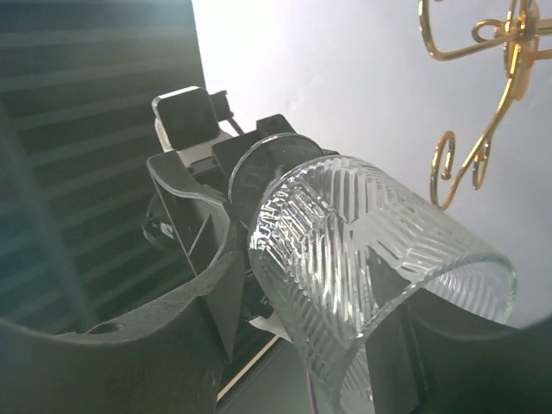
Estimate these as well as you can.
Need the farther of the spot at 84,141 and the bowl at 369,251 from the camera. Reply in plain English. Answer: Farther: the spot at 84,141
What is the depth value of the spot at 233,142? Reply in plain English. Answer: 286 mm or so.
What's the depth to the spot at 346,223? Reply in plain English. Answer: About 119 mm.
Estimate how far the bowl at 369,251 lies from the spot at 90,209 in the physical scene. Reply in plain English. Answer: Roughly 2179 mm.
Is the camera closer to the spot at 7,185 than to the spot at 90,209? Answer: Yes.
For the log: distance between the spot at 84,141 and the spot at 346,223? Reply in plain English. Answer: Approximately 2061 mm.
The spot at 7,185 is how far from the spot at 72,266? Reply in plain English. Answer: Roughly 546 mm in a straight line.
